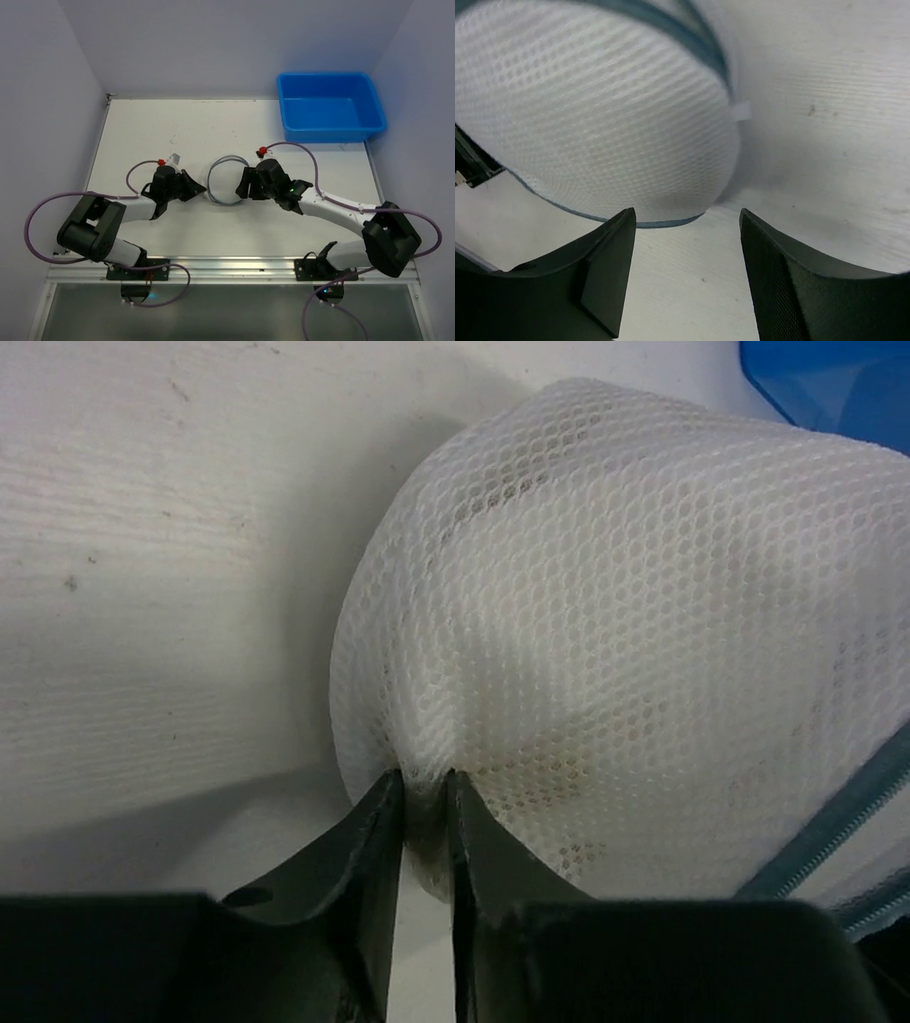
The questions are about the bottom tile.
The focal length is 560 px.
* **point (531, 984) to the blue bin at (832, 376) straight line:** 46.2cm.
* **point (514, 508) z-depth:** 13.4cm.
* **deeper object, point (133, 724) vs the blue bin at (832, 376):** The blue bin at (832, 376).
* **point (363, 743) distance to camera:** 14.7cm.
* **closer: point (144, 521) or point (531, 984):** Point (531, 984).
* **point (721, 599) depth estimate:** 13.0cm.
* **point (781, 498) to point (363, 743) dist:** 11.7cm.
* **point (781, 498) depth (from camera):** 12.5cm.
